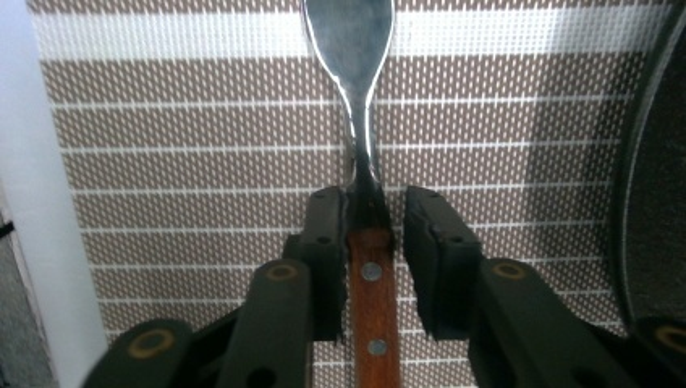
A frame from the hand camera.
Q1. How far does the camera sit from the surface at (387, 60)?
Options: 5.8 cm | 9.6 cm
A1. 9.6 cm

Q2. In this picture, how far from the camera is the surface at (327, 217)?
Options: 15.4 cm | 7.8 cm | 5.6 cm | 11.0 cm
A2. 7.8 cm

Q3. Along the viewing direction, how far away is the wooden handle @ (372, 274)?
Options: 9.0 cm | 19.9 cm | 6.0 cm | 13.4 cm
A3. 9.0 cm

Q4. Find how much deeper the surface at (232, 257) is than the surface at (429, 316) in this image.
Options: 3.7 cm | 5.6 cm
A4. 3.7 cm

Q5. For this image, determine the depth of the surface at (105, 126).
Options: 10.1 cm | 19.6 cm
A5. 10.1 cm

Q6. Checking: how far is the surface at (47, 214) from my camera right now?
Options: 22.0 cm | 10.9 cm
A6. 10.9 cm

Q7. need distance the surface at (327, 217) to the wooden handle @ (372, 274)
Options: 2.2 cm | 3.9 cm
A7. 2.2 cm

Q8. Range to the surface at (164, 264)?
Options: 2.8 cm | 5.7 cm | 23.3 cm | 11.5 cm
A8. 11.5 cm

